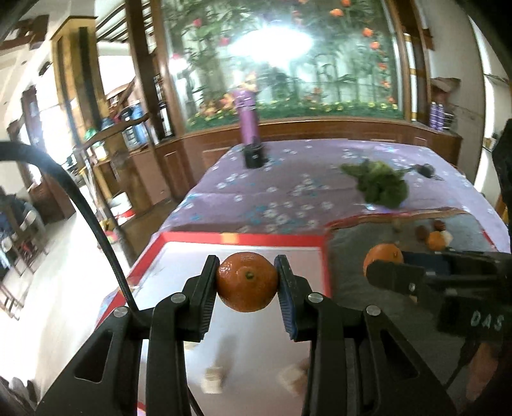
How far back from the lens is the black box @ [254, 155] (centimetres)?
Roughly 52.8 centimetres from the viewpoint.
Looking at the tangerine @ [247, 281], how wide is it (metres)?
0.031 metres wide.
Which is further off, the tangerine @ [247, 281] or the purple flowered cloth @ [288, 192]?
I think the purple flowered cloth.
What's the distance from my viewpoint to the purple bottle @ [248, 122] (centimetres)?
The camera is 54.8 centimetres from the purple bottle @ [248, 122].
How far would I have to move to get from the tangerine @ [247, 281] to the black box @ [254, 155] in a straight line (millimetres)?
About 476 millimetres, straight-line.
